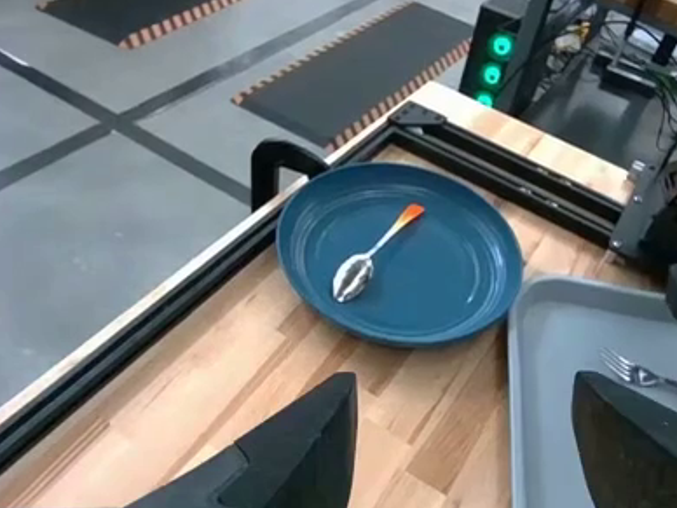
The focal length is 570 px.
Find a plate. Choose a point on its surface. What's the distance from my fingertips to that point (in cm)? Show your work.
Where the fingertips would meet: pixel (473, 400), depth ≈ 11.0 cm
Plate: pixel (445, 281), depth ≈ 59.3 cm
Forward = object depth - fingertip depth = 59.3 - 11.0 = 48.3 cm
Right of the fingertips ≈ 1.6 cm
Down from the fingertips ≈ -4.0 cm
Straight-line distance = sqrt(forward^2 + right^2 + down^2) = sqrt(48.3^2 + 1.6^2 + (-4.0)^2) = 48.5 cm
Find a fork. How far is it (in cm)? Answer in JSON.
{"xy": [629, 369], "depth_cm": 56.2}
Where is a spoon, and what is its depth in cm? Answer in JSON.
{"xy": [356, 269], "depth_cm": 56.7}
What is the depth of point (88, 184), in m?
1.843
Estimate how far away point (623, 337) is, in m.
0.591
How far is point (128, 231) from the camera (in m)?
1.746
